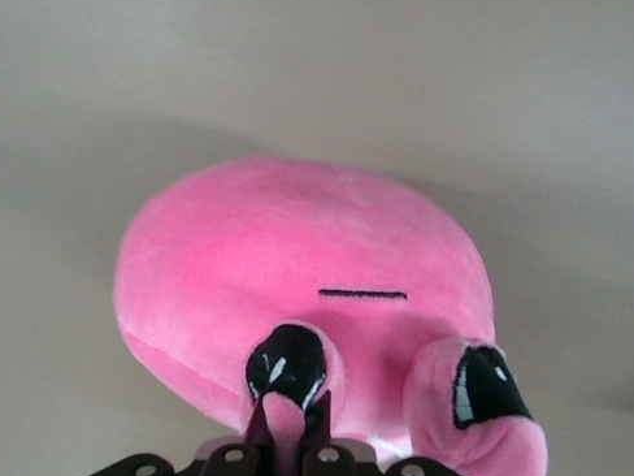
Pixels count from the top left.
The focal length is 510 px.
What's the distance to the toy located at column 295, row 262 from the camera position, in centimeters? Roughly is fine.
22cm
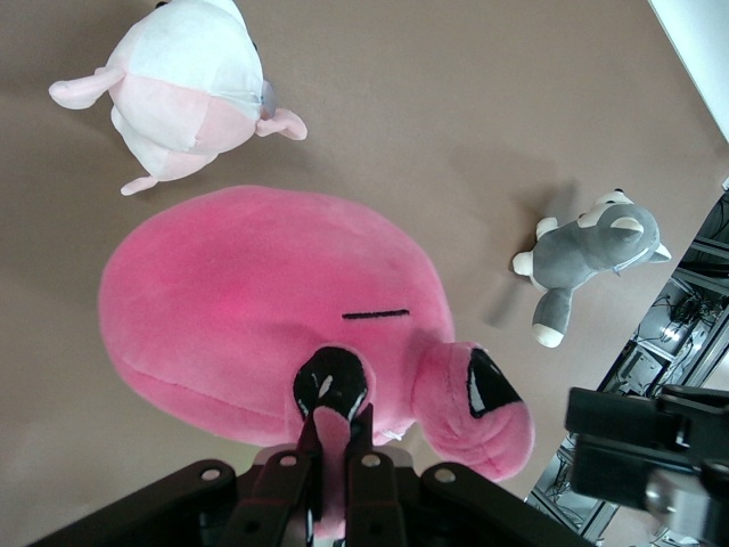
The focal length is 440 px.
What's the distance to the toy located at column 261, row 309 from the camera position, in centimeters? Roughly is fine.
18cm
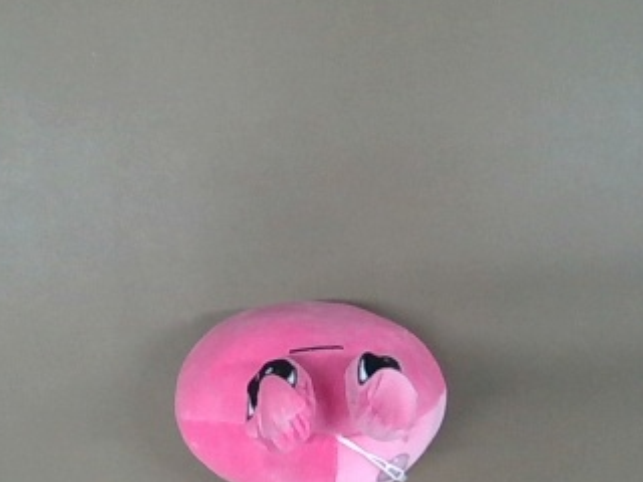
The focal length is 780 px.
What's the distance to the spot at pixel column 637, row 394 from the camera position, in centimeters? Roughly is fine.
65cm
